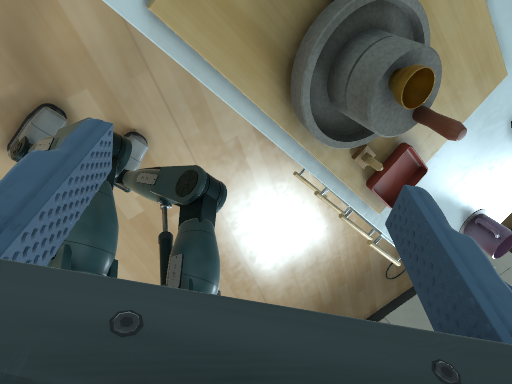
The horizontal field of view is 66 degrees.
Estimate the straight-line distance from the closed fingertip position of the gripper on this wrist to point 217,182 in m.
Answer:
0.842

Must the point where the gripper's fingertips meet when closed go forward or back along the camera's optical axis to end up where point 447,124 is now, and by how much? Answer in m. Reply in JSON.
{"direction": "forward", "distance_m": 0.341}

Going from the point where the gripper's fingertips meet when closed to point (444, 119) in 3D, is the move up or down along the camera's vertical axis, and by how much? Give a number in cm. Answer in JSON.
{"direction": "up", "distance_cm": 8.6}

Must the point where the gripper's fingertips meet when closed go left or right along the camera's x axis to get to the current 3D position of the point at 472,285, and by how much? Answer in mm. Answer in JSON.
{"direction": "right", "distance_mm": 58}

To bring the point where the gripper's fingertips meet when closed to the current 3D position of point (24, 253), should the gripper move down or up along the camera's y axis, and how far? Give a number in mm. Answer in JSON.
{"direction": "down", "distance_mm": 20}

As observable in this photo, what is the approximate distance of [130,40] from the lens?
1156 millimetres

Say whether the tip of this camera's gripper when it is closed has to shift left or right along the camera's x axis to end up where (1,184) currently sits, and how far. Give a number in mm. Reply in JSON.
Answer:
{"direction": "left", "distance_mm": 64}

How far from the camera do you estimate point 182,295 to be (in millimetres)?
64

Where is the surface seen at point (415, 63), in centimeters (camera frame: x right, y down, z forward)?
(19.8, -15.9, 48.9)

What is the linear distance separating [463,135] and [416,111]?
0.227ft

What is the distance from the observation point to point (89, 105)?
3.935 feet

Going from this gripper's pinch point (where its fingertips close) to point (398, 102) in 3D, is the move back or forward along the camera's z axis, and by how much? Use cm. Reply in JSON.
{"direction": "forward", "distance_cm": 31.8}

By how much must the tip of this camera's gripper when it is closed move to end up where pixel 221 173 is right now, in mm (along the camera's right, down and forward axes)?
(-139, -68, 1418)

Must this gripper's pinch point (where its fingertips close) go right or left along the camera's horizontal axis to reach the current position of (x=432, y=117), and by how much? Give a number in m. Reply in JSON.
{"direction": "right", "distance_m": 0.228}

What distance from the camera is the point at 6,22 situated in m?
0.999

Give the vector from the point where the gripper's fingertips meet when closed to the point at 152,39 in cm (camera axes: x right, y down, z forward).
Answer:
(-12.1, -17.0, 30.3)

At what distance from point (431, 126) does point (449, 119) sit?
0.078 ft

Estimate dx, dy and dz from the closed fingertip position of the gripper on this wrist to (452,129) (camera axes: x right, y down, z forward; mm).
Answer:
(242, -72, 336)

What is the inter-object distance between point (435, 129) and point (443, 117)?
0.057 feet

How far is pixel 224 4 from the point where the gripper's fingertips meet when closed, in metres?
0.376
